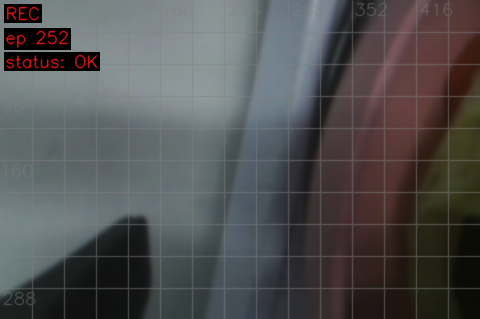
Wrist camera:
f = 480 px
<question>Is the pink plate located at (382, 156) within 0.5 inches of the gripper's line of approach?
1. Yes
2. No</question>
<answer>2. No</answer>
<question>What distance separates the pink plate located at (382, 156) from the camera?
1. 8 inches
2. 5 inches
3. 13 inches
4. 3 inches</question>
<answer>2. 5 inches</answer>
